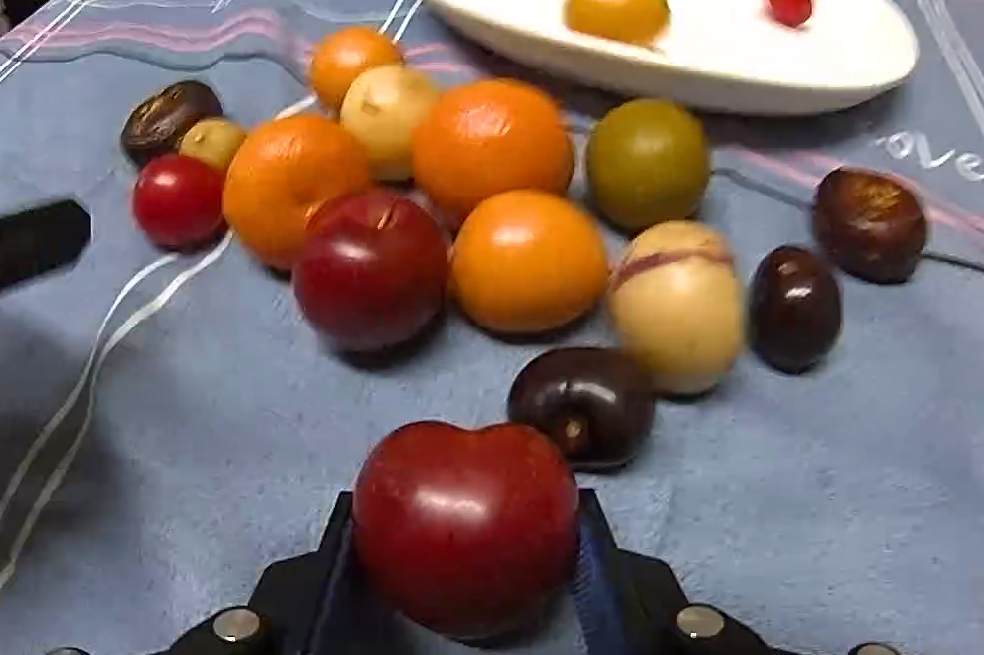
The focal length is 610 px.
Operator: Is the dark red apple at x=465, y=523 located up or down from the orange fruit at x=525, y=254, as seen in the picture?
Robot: down
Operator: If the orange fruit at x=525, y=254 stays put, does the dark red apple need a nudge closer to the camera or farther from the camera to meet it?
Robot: farther
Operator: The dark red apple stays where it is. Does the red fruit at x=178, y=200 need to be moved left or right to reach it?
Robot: right
